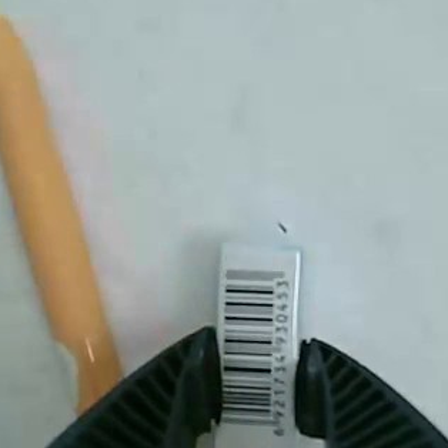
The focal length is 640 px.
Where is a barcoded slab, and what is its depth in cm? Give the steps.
Pixel: (254, 310)
Edges: (222, 404), (292, 406)
Apparent size = sqrt((292 - 222)^2 + (406 - 404)^2) = 70 px
Actual size: about 1.5 cm
Distance = focal length * actual size / apparent size = 640 * 1.5 / 70 = 13.7 cm
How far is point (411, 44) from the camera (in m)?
0.140
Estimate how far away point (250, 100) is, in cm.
14.3
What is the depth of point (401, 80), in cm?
14.1
